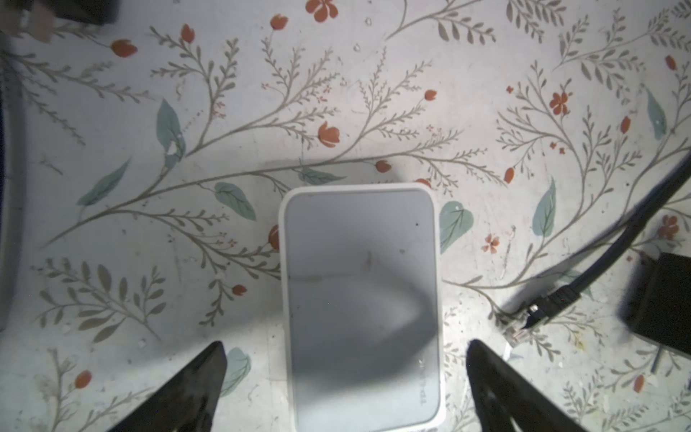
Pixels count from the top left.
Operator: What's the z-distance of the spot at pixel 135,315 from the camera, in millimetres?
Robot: About 111 millimetres from the camera.
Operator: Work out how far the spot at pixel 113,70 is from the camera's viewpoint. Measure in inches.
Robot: The spot at pixel 113,70 sits about 4.2 inches away.
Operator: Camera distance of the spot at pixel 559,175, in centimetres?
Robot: The camera is 14.2 centimetres from the spot at pixel 559,175.
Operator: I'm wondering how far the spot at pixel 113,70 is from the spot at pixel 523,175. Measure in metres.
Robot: Around 0.210 metres, point to point.
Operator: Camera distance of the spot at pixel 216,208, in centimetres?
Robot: I'd say 11.5 centimetres.
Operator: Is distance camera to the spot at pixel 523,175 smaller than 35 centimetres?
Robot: Yes
